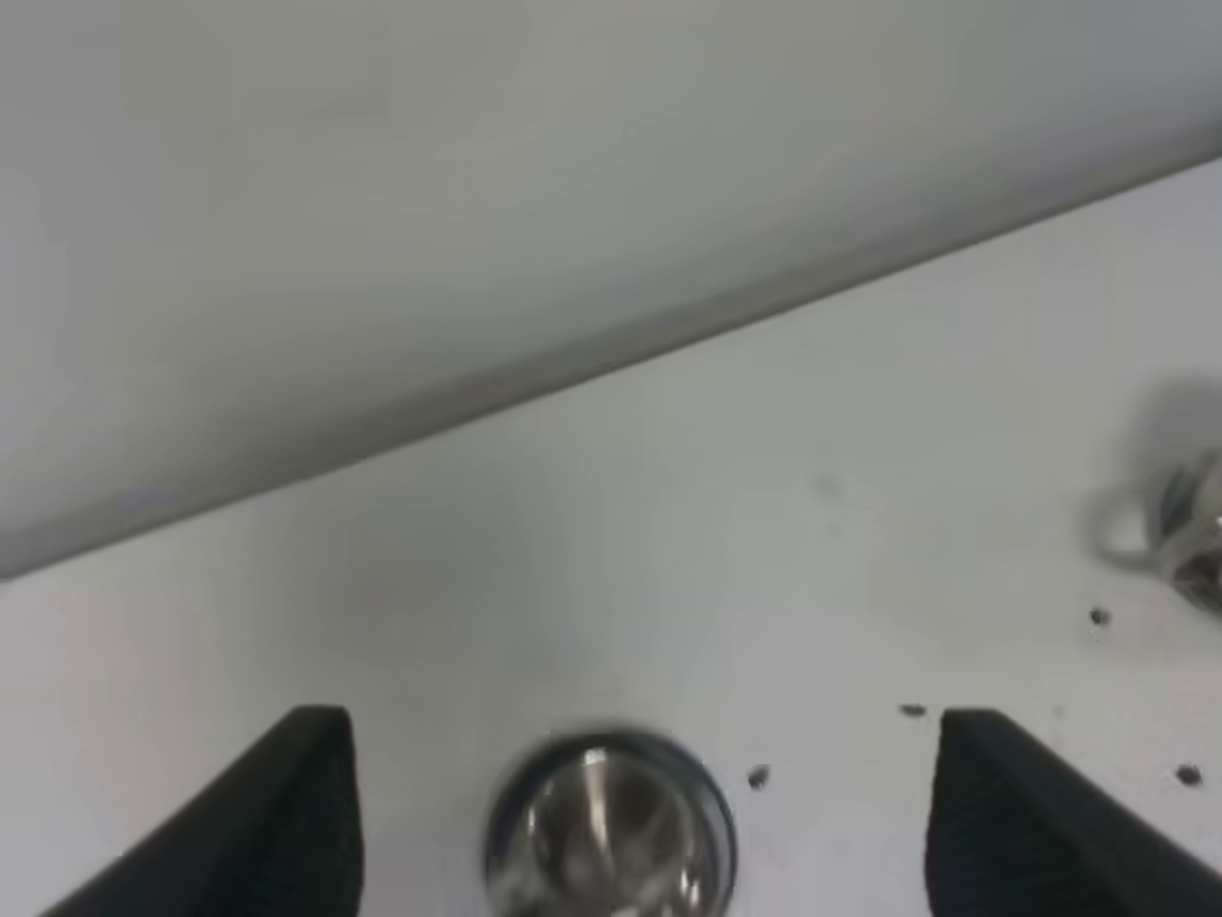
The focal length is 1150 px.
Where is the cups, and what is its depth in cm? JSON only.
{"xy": [606, 837], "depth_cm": 43.0}
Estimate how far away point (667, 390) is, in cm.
54.8
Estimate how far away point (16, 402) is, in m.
0.495
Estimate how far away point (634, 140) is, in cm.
50.9
